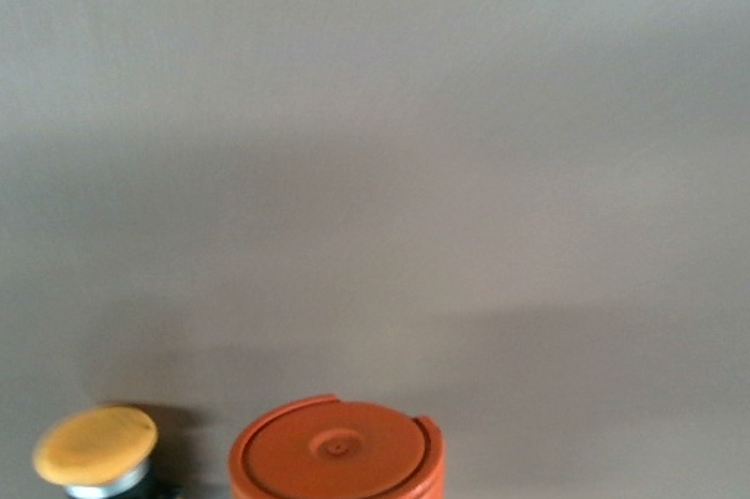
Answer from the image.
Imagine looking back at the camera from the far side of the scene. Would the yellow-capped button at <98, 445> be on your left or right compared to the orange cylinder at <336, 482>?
right
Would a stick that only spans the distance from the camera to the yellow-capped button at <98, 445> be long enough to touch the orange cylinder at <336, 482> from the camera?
yes
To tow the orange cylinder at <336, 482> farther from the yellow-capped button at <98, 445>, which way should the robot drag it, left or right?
right
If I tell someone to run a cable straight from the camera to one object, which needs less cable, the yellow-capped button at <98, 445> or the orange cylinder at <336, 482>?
the orange cylinder
